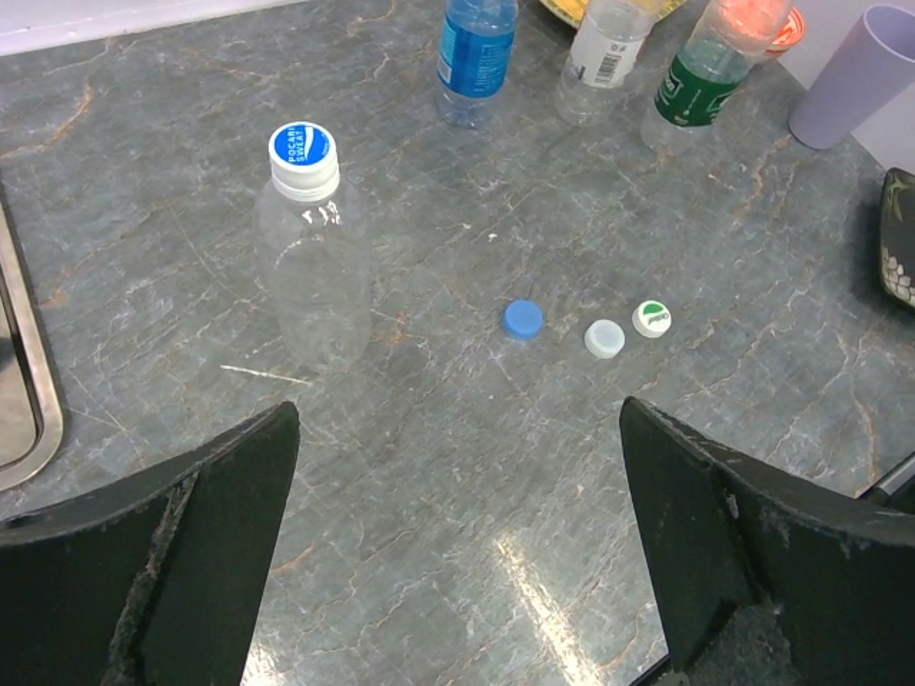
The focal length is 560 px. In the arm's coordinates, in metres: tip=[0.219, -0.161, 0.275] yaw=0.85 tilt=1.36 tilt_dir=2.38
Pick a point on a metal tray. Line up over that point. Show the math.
Metal tray: at (30, 406)
Spot straight below the gripper: (398, 547)
Error right in the picture ≈ -0.256 m
Error up in the picture ≈ 0.085 m
Picture right, in the arm's axes = (cos(yaw), sin(yaw)) = (cos(0.85), sin(0.85)) = (0.660, 0.751)
Picture up, in the arm's axes = (-sin(yaw), cos(yaw)) = (-0.751, 0.660)
Move = error right × picture right + error up × picture up = -0.256 × (0.660, 0.751) + 0.085 × (-0.751, 0.660) = (-0.233, -0.136) m
Target = tip + move = (0.219, -0.161) + (-0.233, -0.136) = (-0.014, -0.297) m
Distance to move = √((-0.233)² + (-0.136)²) = 0.270 m
Lined up to begin with (within 0.02 m)? 0.270 ≥ 0.02, so no
